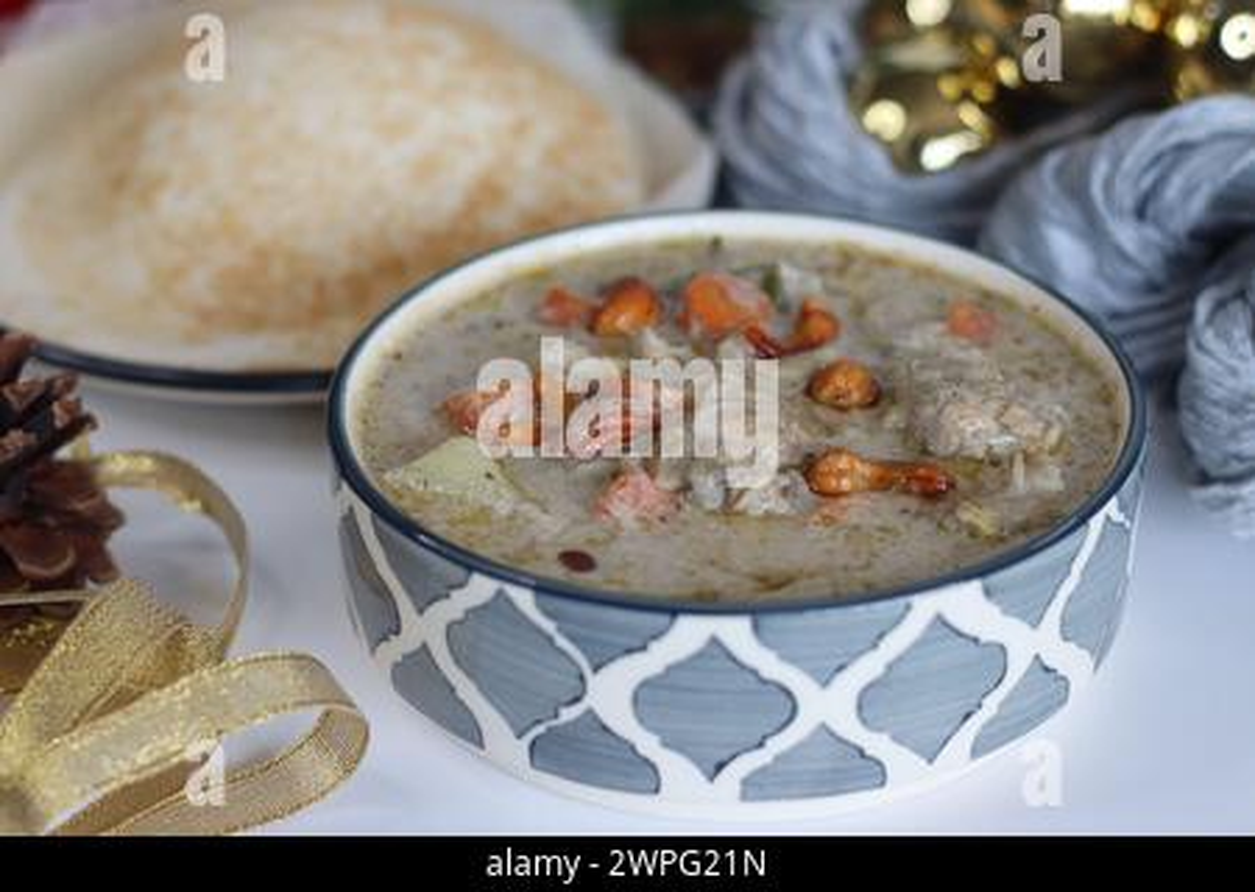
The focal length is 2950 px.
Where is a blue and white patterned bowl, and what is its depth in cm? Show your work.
Location: (734, 659)
Edge pixels: (355, 603), (1114, 625)
Span in the image = sqrt((1114 - 355)**2 + (625 - 603)**2) = 759 px
Actual span ~ 14.0 cm
Depth = focal length * actual span / span in the image = 2950 * 14.0 / 759 = 54.4 cm
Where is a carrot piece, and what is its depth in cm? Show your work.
Location: (723, 305)
Edge pixels: (684, 305), (771, 305)
Span in the image = 771 - 684 = 87 px
Actual span ~ 1.9 cm
Depth = focal length * actual span / span in the image = 2950 * 1.9 / 87 = 64.4 cm
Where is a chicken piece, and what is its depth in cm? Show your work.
Location: (969, 402)
Edge pixels: (899, 358), (1050, 450)
Span in the image = sqrt((1050 - 899)**2 + (450 - 358)**2) = 177 px
Actual span ~ 3.5 cm
Depth = focal length * actual span / span in the image = 2950 * 3.5 / 177 = 58.3 cm
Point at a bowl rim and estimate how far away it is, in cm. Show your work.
Location: (684, 606)
Edge pixels: (333, 439), (1142, 433)
Span in the image = sqrt((1142 - 333)**2 + (439 - 433)**2) = 809 px
Actual span ~ 15.5 cm
Depth = focal length * actual span / span in the image = 2950 * 15.5 / 809 = 56.5 cm
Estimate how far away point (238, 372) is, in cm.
65.9
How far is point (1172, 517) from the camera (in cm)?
65.1
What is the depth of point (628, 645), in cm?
52.9
